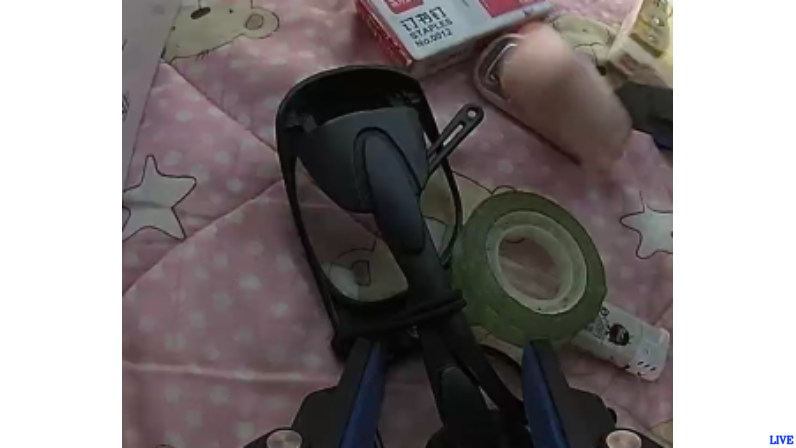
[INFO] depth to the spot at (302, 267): 5 in
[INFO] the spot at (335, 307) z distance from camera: 5 in
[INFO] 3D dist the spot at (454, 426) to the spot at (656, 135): 5 in
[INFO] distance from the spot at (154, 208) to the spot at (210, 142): 1 in
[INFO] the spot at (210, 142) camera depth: 6 in
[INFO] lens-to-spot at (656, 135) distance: 6 in
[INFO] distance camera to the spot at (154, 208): 5 in
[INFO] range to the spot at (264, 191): 6 in
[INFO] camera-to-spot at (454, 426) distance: 4 in
